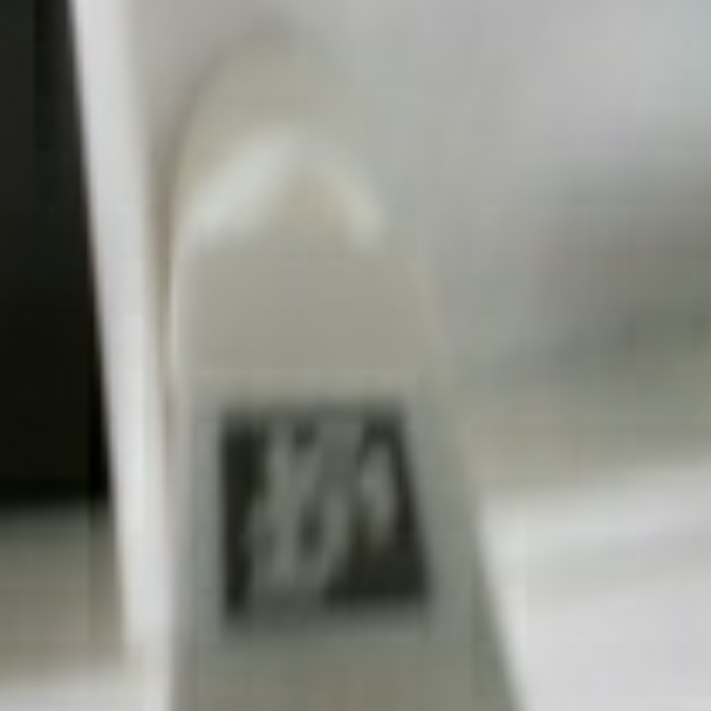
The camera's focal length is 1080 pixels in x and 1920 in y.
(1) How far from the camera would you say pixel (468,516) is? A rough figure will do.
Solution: 11cm
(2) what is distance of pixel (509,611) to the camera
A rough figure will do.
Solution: 17cm
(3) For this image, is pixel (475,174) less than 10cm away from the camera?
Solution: No
